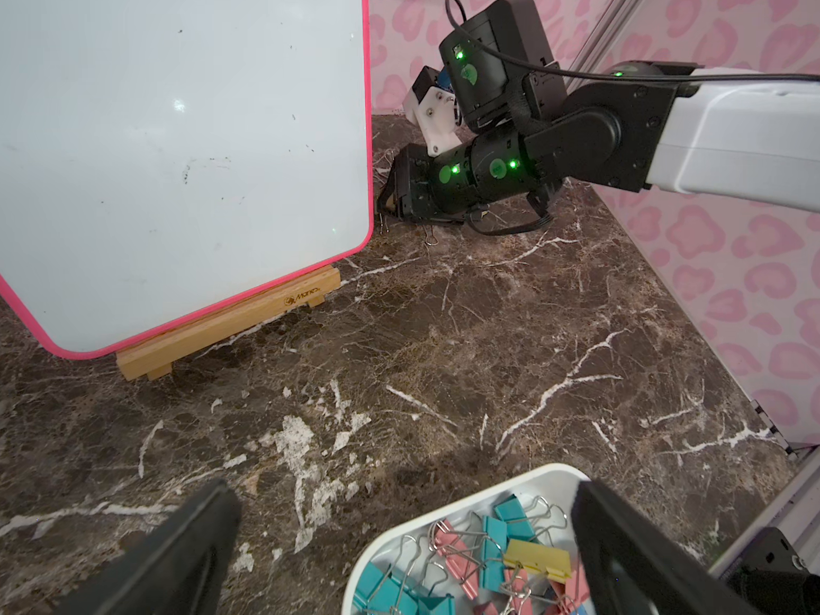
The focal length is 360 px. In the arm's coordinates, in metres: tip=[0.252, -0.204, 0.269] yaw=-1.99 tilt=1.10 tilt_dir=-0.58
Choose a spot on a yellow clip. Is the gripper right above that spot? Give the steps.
Yellow clip: pixel (539, 558)
Going straight down, the gripper lands at: (317, 539)
Offset right in the picture ≈ 0.183 m
Offset up in the picture ≈ -0.014 m
Picture right, in the arm's axes = (cos(yaw), sin(yaw)) = (cos(-1.99), sin(-1.99)) = (-0.407, -0.913)
Picture up, in the arm's axes = (-sin(yaw), cos(yaw)) = (0.913, -0.407)
Move = offset right × picture right + offset up × picture up = 0.183 × (-0.407, -0.913) + (-0.014) × (0.913, -0.407) = (-0.087, -0.161) m
Goal = tip + move = (0.252, -0.204) + (-0.087, -0.161) = (0.165, -0.365) m
Length of the move = √((-0.087)² + (-0.161)²) = 0.183 m
Lined up (within 0.02 m)? 0.183 ≥ 0.02, so no
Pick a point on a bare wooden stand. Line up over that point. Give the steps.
Bare wooden stand: pixel (147, 360)
Going straight down, the gripper lands at: (317, 539)
Offset right in the picture ≈ -0.149 m
Offset up in the picture ≈ 0.106 m
Picture right, in the arm's axes = (cos(yaw), sin(yaw)) = (cos(-1.99), sin(-1.99)) = (-0.407, -0.913)
Picture up, in the arm's axes = (-sin(yaw), cos(yaw)) = (0.913, -0.407)
Move = offset right × picture right + offset up × picture up = -0.149 × (-0.407, -0.913) + 0.106 × (0.913, -0.407) = (0.157, 0.093) m
Goal = tip + move = (0.252, -0.204) + (0.157, 0.093) = (0.409, -0.111) m
Length of the move = √(0.157² + 0.093²) = 0.182 m
Lined up before the move (within 0.02 m)? 0.182 ≥ 0.02, so no
